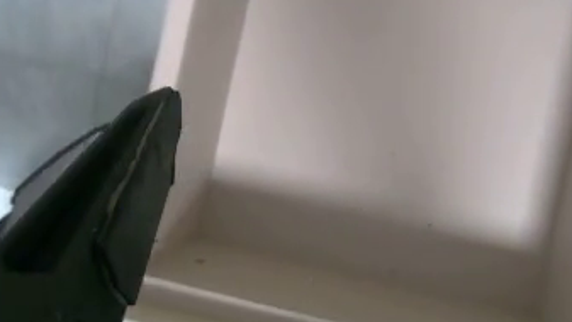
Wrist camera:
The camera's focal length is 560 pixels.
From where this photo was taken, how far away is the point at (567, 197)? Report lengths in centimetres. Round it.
45 centimetres

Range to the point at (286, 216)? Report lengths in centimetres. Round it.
50 centimetres

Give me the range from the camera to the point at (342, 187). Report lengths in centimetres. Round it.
49 centimetres

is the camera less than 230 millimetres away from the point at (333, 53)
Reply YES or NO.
NO

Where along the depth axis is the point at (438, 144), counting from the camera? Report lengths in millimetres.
464 millimetres

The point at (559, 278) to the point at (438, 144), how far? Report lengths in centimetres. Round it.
15 centimetres

